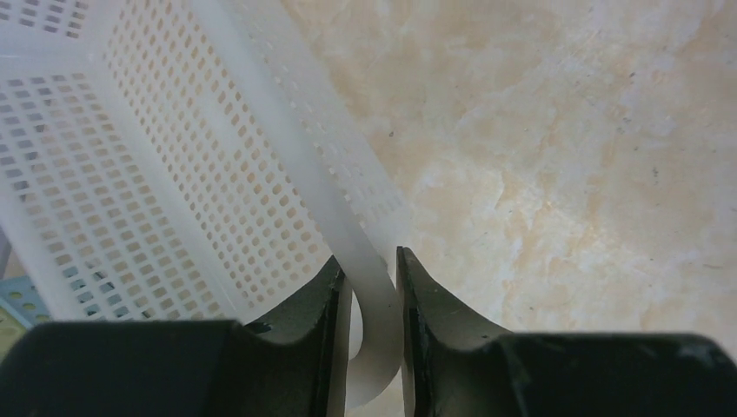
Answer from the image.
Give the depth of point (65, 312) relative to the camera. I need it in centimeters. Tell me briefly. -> In camera coordinates, point (65, 312) has a depth of 25.3 cm.
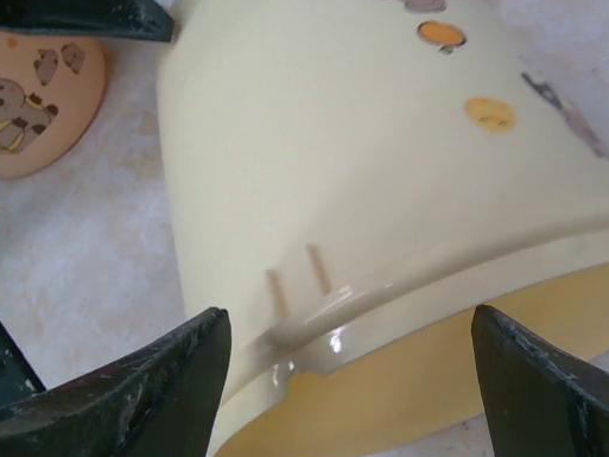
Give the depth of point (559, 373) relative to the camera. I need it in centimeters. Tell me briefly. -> In camera coordinates, point (559, 373) has a depth of 8.6 cm.
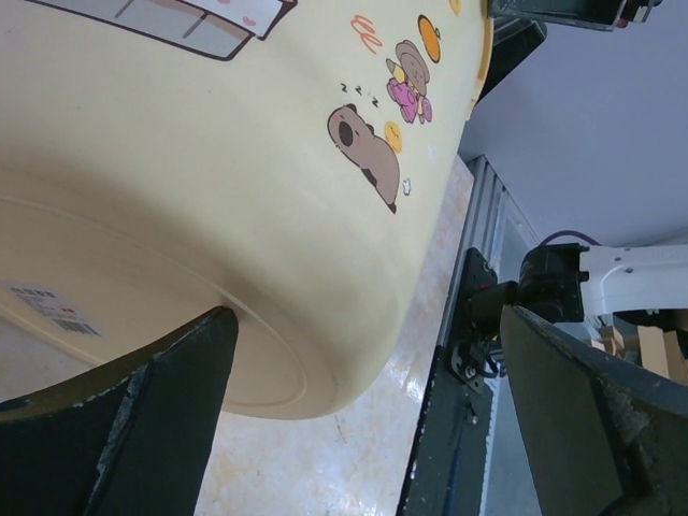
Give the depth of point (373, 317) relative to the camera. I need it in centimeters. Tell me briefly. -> In camera coordinates, point (373, 317) has a depth of 15.4 cm.
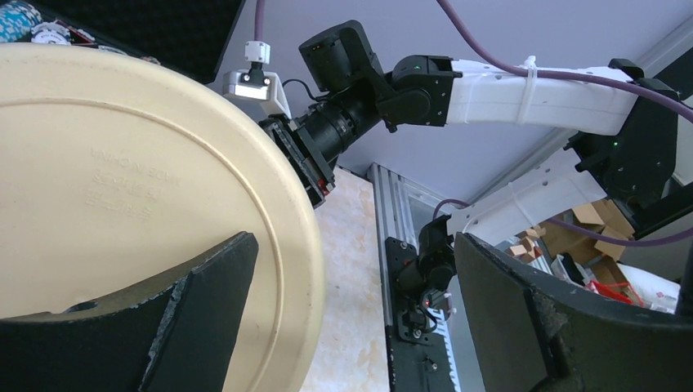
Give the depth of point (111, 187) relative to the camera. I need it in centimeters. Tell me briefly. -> In camera coordinates, point (111, 187) has a depth of 12.4 cm.
